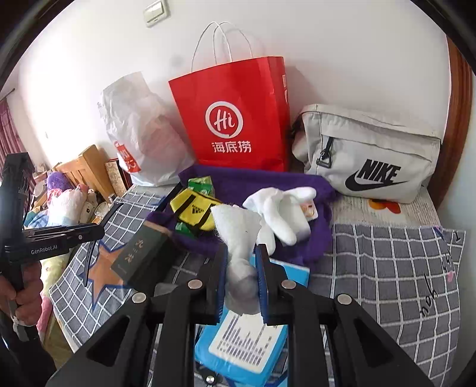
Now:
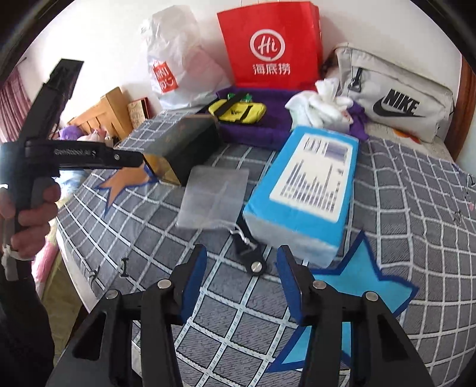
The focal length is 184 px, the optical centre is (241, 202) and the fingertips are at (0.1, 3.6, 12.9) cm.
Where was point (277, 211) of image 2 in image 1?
[214, 361]
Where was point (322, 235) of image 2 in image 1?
[249, 381]
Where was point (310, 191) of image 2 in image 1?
[241, 347]
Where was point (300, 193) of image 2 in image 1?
[233, 349]
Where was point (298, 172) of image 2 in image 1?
[234, 326]
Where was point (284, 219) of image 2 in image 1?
[219, 368]
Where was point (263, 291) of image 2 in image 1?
out of view
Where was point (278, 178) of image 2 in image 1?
[216, 331]
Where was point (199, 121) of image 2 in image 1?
[156, 236]
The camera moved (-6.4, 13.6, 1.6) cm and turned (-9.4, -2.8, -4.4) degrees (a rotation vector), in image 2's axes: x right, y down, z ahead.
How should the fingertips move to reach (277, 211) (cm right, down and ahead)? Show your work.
Same point in image 1: (214, 361)
Lens distortion: too large to triangulate
Estimated depth ~ 15.2 cm
Right of the camera = (x - centre x) * depth / focal length = (277 - 241) * 15.2 / 184 = 3.0 cm
Down from the camera = (y - centre y) * depth / focal length = (211 - 202) * 15.2 / 184 = 0.7 cm
Offset = (right, down, depth) - fingertips = (3.0, 0.7, 15.2) - (0.1, 3.6, 12.9) = (2.9, -2.9, 2.3) cm
Would closing now pinch that exact spot? no
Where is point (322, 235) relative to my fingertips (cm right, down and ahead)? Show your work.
Same point in image 1: (249, 381)
Lens distortion: too large to triangulate
Estimated depth ~ 13.2 cm
Right of the camera ~ 6.3 cm
Down from the camera ~ 2.5 cm
Offset = (right, down, depth) - fingertips = (6.3, 2.5, 13.2) - (0.1, 3.6, 12.9) = (6.2, -1.1, 0.3) cm
Would closing now pinch that exact spot? no
